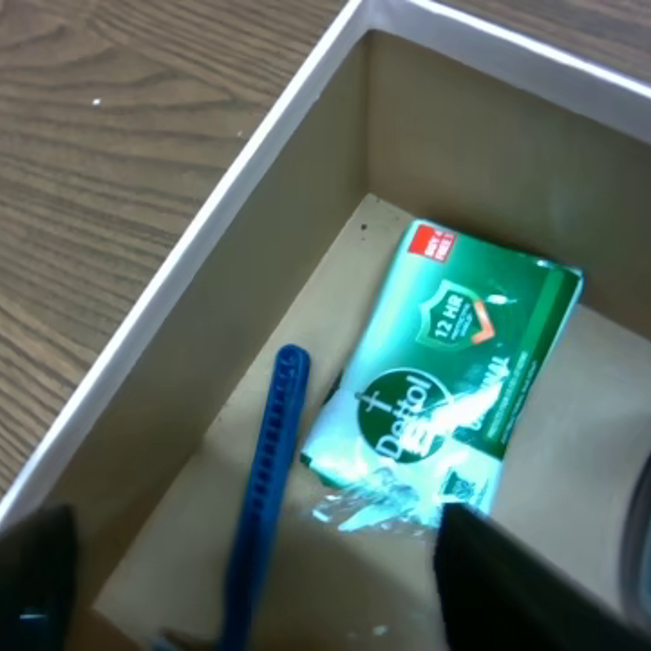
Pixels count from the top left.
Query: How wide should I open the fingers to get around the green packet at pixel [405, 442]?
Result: 4.9cm
